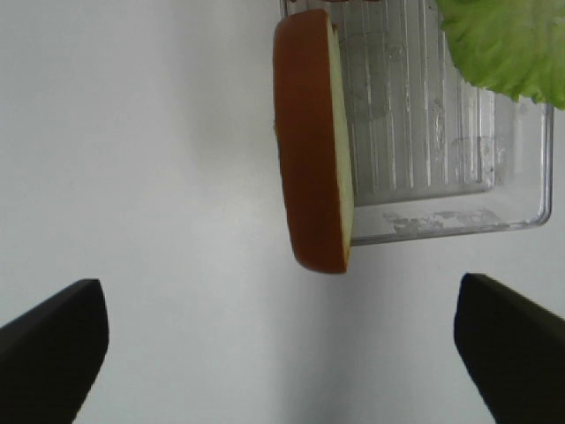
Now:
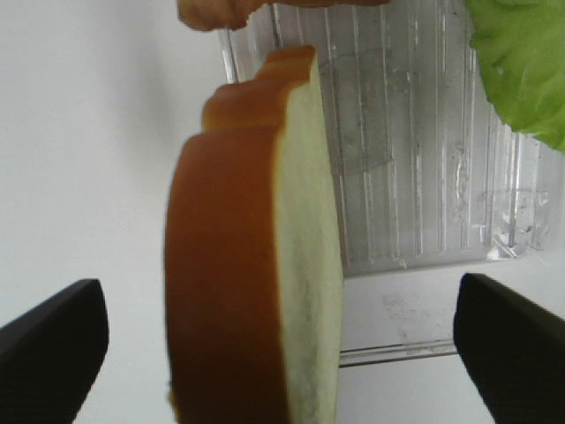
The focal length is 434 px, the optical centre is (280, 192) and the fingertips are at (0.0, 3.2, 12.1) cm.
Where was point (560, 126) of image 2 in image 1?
[501, 76]
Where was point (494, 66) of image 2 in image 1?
[457, 41]
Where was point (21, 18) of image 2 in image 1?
out of view
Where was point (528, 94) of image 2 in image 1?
[480, 58]
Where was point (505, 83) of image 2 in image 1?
[465, 52]
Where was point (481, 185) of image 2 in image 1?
[454, 133]
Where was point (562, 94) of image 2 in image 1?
[502, 54]
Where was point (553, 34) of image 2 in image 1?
[493, 16]
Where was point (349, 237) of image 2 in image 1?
[358, 172]
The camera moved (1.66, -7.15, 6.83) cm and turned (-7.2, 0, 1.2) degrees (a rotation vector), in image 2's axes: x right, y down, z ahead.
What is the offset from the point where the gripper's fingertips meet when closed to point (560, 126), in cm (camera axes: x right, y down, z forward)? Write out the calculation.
Match in image 1: (501, 76)
Lens distortion: small
Without the rotation = (501, 76) rotated by (7.2, 0, -1.2) degrees = (508, 10)
Shift in y = 10 - 126 = -116 px
Pixels from centre = 10 - 192 = -182 px
Depth = (focal length × move down - pixels from centre × move ahead) / shift = (434 × (-7.15) - (-182) × 6.83) / (-116) = (-3103.1 - (-1243.06)) / (-116) = -1860.04 / (-116) = 16.0 cm
Right of the camera = (x - centre x) × depth / focal length = (560 - 280) × 16.0 / 434 = 10.3 cm
Down from the camera = (y - centre y) × depth / focal length = (126 - 192) × 16.0 / 434 = -2.4 cm
Offset = (right, down, depth) - fingertips = (10.3, -2.4, 16.0) - (0.0, 3.2, 12.1) = (10.3, -5.6, 3.9) cm
Would the fingertips close on that exact spot? no
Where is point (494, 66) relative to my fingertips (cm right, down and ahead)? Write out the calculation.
Match in image 1: (457, 41)
Lens distortion: small
Without the rotation = (457, 41) rotated by (7.2, 0, -1.2) degrees = (463, -27)
Shift in y = -27 - 66 = -93 px
Pixels from centre = -27 - 192 = -219 px
Depth = (focal length × move down - pixels from centre × move ahead) / shift = (434 × (-7.15) - (-219) × 6.83) / (-93) = (-3103.1 - (-1495.77)) / (-93) = -1607.33 / (-93) = 17.3 cm
Right of the camera = (x - centre x) × depth / focal length = (494 - 280) × 17.3 / 434 = 8.5 cm
Down from the camera = (y - centre y) × depth / focal length = (66 - 192) × 17.3 / 434 = -5.0 cm
Offset = (right, down, depth) - fingertips = (8.5, -5.0, 17.3) - (0.0, 3.2, 12.1) = (8.5, -8.2, 5.2) cm
Would the fingertips close on that exact spot? no
